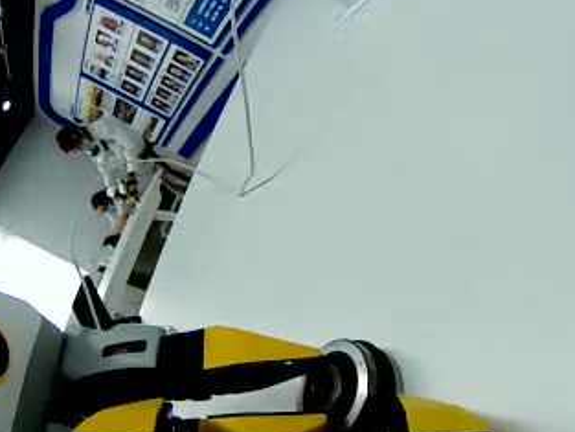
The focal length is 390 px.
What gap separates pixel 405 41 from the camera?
9.93 inches

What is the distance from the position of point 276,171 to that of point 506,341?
278mm

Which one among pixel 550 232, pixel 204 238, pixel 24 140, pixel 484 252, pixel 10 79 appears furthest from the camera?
pixel 24 140

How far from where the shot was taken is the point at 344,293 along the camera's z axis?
18.6cm

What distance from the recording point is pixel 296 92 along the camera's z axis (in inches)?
16.81

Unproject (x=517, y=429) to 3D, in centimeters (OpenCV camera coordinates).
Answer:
(6.5, 5.9, 8.3)

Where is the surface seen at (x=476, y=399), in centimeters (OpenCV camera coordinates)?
(5.8, 5.6, 10.0)

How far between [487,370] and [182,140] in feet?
13.41

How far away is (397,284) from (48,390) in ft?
0.53

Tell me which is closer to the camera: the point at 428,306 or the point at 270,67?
the point at 428,306

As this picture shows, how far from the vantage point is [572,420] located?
0.07 m

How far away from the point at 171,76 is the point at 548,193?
338.3 centimetres

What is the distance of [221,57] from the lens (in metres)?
2.80

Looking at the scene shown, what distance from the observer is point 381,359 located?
129 mm

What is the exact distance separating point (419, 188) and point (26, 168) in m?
4.84

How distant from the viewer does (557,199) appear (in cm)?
10.6

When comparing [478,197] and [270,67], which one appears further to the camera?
[270,67]

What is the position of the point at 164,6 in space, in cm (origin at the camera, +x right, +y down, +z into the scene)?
(-88.0, -151.4, 241.2)

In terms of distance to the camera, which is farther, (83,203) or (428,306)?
(83,203)

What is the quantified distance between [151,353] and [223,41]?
2.88 meters

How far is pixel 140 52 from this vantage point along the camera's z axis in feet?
9.44

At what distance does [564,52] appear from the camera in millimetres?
121

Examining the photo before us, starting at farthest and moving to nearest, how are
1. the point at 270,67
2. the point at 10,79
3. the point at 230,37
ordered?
the point at 10,79
the point at 230,37
the point at 270,67
